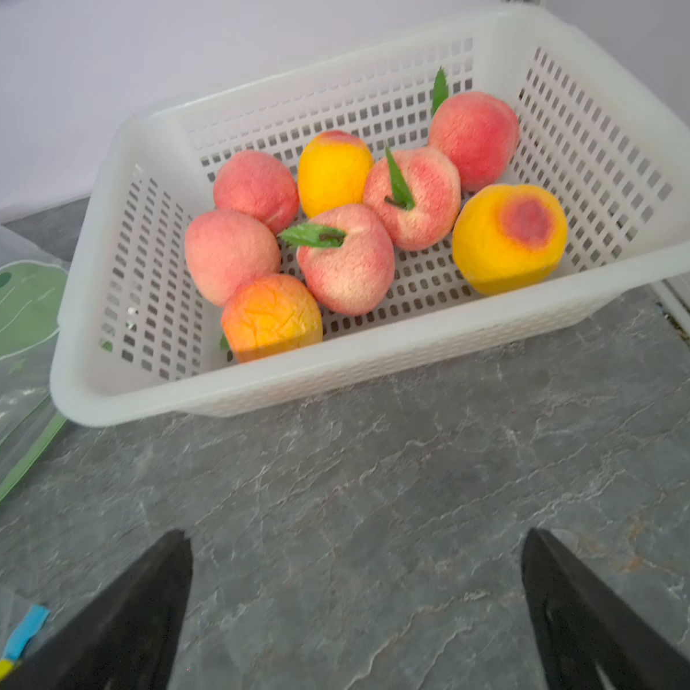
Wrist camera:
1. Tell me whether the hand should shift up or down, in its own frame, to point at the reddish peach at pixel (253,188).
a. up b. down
a.
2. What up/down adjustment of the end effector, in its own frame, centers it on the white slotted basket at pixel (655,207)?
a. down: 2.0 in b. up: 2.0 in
b.
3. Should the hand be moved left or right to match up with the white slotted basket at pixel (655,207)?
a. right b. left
a.
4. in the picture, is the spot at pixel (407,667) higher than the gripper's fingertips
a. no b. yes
a.
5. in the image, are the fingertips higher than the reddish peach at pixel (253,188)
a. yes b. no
b.
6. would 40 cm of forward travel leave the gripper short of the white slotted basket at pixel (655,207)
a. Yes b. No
b.
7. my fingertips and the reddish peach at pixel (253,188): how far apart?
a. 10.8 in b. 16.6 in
a.
